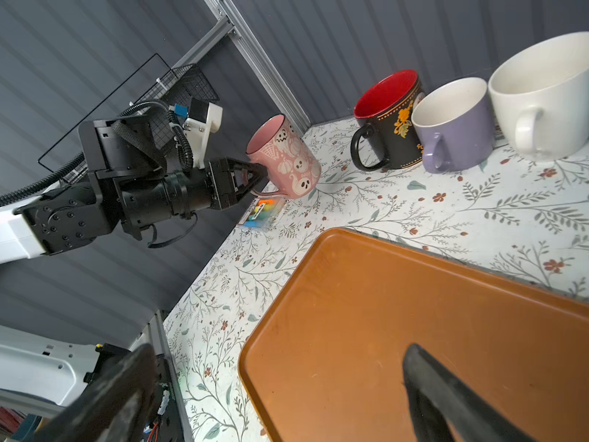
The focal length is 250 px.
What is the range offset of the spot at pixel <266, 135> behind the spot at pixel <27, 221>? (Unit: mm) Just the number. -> 182
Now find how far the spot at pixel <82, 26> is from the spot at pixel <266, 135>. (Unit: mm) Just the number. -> 512
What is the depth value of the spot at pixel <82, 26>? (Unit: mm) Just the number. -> 519
